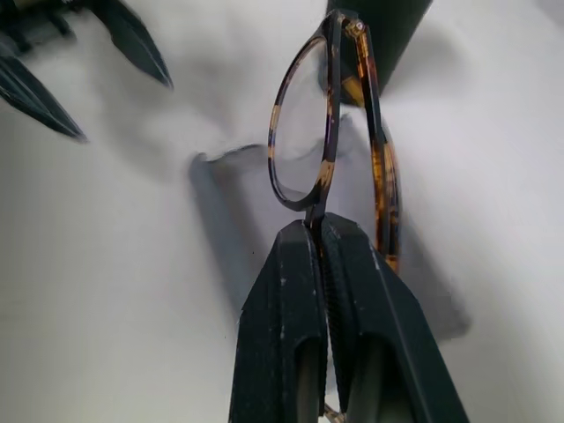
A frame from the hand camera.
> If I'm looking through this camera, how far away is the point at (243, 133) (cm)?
Approx. 25.1 centimetres
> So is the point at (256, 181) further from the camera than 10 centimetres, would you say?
Yes
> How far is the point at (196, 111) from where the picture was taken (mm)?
Approx. 256 millimetres
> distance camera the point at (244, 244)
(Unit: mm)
Approx. 208 millimetres
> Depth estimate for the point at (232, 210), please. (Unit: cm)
Approx. 21.9 centimetres
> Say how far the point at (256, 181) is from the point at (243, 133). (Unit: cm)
Approx. 4.3 centimetres
